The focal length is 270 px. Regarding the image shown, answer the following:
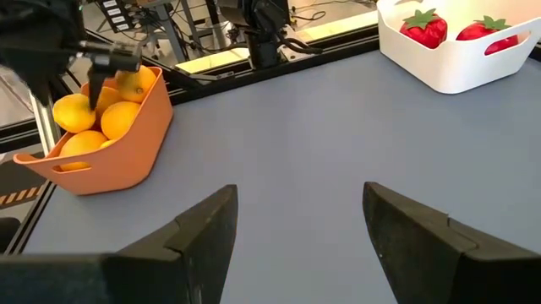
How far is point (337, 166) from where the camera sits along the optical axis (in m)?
0.323

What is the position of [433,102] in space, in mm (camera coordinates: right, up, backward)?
(222, 66, -371)

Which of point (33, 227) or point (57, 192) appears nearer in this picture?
point (33, 227)

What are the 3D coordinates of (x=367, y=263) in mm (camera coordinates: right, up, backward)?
(84, -97, -236)

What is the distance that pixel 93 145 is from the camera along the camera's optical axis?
0.364 meters

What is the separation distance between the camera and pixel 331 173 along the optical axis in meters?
0.317

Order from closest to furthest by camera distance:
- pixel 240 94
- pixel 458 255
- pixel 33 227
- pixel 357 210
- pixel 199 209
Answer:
pixel 458 255
pixel 199 209
pixel 357 210
pixel 33 227
pixel 240 94

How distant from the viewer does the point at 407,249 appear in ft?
0.248

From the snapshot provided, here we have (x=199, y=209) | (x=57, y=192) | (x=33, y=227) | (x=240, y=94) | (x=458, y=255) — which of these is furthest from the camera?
(x=240, y=94)

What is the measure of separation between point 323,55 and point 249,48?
0.134 meters

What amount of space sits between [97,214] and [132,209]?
4.8 cm

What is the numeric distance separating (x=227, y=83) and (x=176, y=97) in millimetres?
97

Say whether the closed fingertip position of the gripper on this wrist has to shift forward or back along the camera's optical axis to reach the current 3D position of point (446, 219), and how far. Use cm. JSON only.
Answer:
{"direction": "back", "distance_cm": 3.5}

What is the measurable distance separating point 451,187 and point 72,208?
17.79 inches

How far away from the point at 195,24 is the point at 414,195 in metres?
3.053

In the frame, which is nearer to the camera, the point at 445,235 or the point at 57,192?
the point at 445,235

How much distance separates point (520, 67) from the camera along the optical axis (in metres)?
0.386

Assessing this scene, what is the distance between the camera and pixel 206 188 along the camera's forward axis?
1.109ft

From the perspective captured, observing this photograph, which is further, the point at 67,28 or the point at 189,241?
the point at 67,28

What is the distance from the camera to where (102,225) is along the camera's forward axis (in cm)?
32.7

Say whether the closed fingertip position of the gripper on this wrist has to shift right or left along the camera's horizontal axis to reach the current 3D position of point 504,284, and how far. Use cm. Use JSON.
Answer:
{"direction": "right", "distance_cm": 3.1}

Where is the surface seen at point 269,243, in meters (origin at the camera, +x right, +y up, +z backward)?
(0.000, -0.090, -0.268)

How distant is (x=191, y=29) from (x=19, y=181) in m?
2.632

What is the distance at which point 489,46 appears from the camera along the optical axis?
0.329m

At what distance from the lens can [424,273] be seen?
0.069 metres

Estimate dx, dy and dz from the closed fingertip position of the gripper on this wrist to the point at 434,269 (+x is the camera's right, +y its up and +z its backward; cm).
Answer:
(2.9, -1.0, 4.4)

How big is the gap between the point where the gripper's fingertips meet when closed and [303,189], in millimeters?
202
